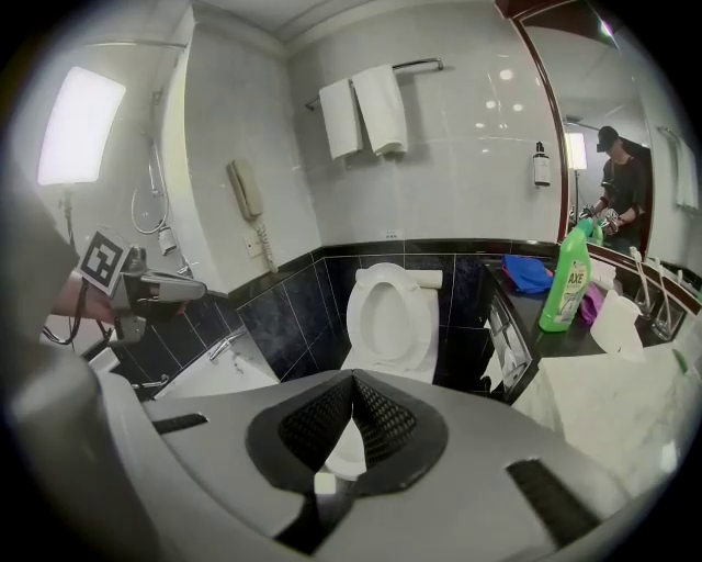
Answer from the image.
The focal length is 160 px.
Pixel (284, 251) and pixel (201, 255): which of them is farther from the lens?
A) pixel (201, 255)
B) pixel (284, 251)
B
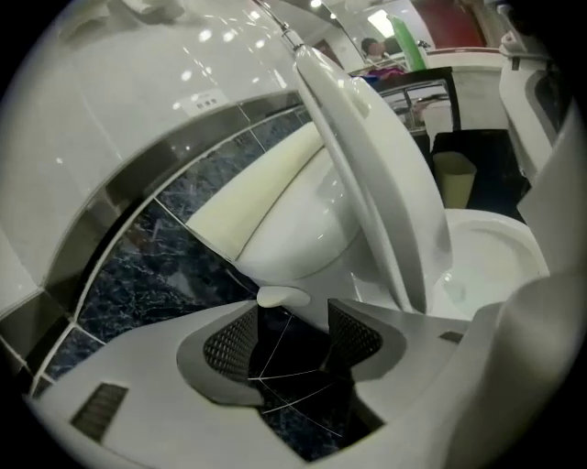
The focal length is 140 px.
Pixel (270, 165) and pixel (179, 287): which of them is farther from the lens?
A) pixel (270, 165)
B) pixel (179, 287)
A
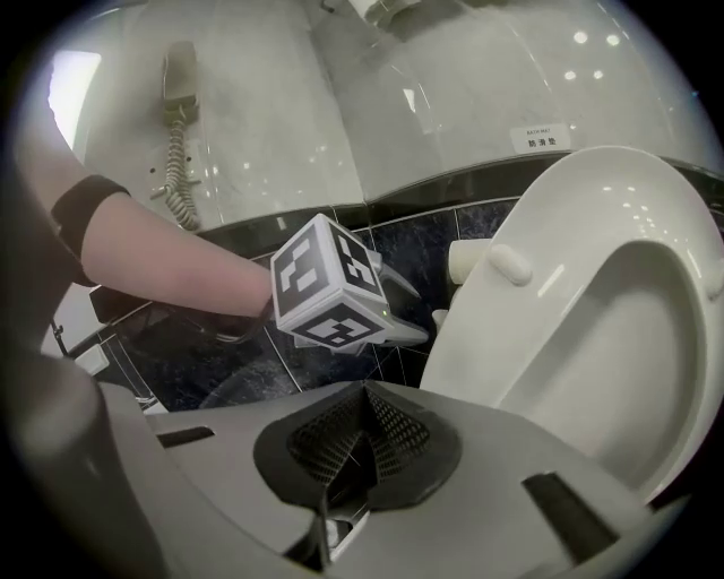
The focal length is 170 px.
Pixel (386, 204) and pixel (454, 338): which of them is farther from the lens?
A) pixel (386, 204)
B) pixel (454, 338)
A
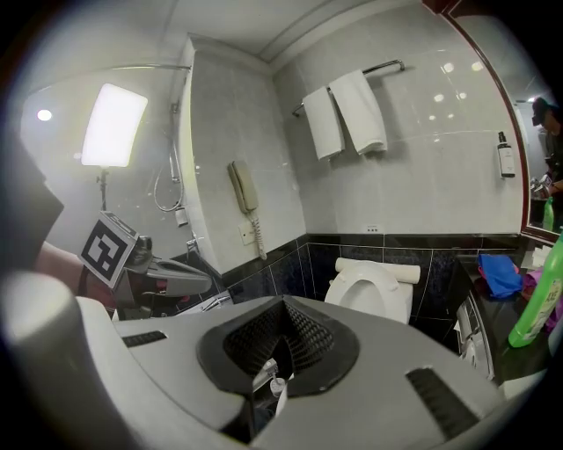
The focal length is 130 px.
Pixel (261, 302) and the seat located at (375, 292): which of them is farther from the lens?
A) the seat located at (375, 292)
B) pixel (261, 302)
A
